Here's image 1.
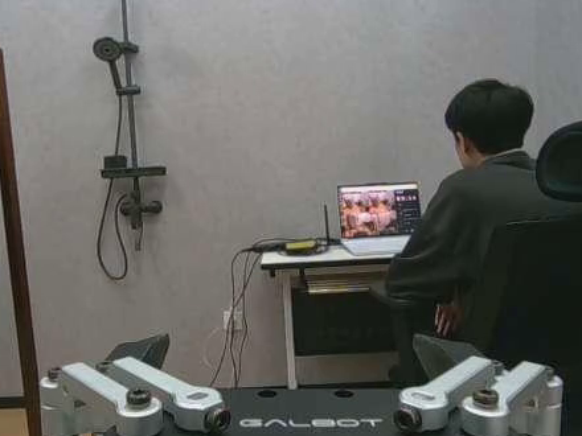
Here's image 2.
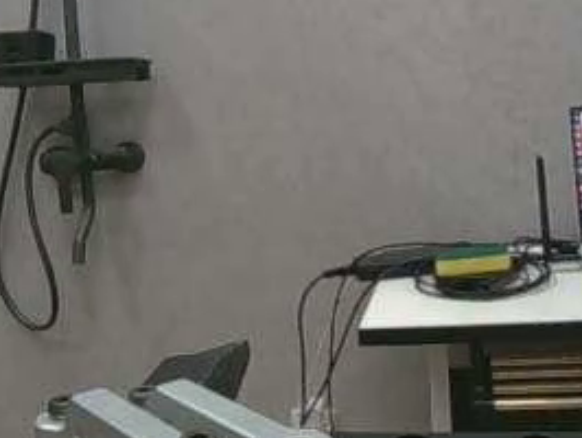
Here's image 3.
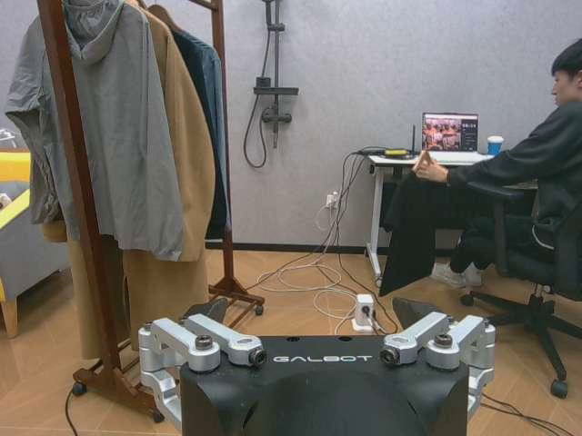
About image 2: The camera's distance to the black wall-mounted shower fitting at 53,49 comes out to 1.60 metres.
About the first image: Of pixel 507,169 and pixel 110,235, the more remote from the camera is pixel 110,235.
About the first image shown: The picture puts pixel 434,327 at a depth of 1.57 metres.
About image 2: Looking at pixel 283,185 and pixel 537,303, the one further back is pixel 283,185.
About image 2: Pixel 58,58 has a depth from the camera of 1.63 metres.
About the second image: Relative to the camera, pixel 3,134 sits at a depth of 1.70 metres.
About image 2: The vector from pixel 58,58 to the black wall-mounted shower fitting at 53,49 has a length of 0.03 metres.
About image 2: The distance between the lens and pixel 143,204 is 1.66 metres.
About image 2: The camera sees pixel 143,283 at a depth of 1.69 metres.
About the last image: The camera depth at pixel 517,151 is 1.32 metres.
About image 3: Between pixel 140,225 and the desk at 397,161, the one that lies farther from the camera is the desk at 397,161.
